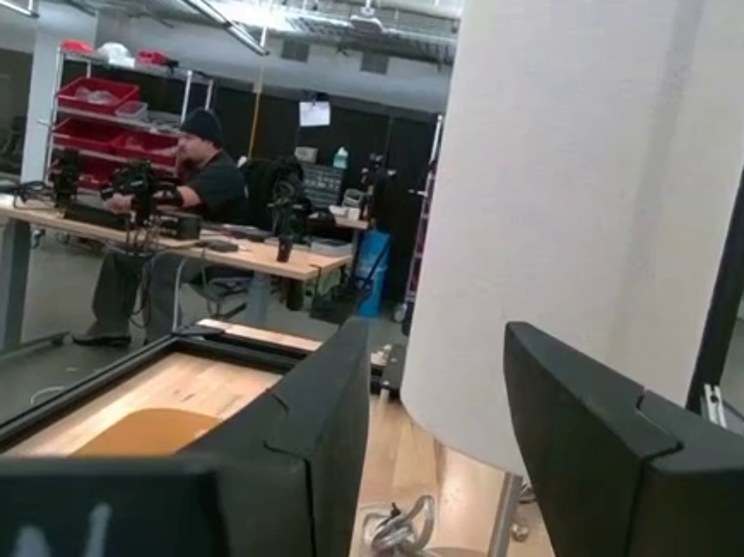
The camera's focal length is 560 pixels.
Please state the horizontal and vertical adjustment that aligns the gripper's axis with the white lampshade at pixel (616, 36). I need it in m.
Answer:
0.085 meters to the right; 0.063 meters up
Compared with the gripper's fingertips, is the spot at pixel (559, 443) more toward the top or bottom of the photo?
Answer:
bottom
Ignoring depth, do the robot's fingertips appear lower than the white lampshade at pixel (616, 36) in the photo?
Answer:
yes
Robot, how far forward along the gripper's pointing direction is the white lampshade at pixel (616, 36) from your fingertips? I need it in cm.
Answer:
15.4 centimeters
